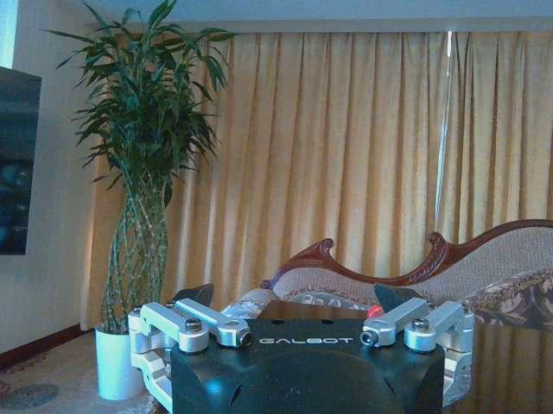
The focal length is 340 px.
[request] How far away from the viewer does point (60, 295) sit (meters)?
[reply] About 2.35 meters
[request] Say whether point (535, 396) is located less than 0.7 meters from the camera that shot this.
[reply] Yes
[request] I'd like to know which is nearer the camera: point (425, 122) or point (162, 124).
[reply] Point (162, 124)
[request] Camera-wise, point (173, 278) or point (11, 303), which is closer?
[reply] Point (11, 303)
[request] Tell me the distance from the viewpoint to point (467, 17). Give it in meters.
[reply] About 2.12 meters
